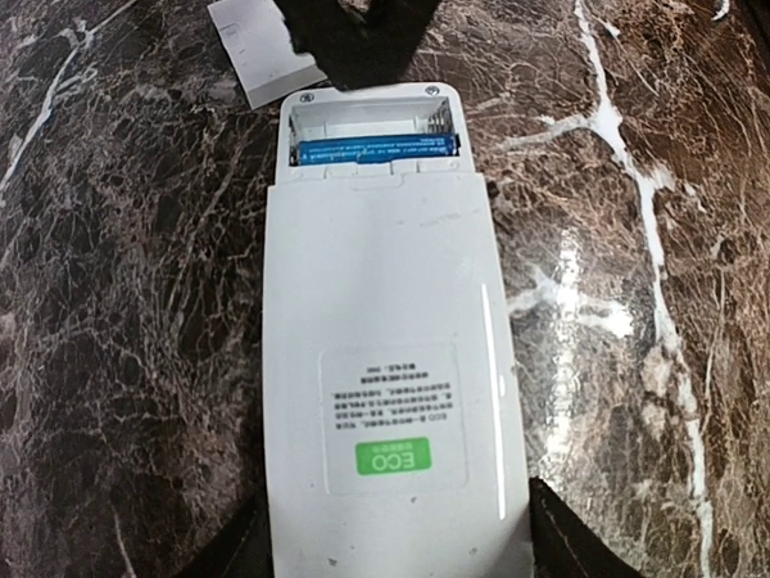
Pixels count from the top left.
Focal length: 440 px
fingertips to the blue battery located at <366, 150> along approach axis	50 mm.
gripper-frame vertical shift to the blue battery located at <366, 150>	70 mm up.
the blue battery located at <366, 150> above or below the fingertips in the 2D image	Above.
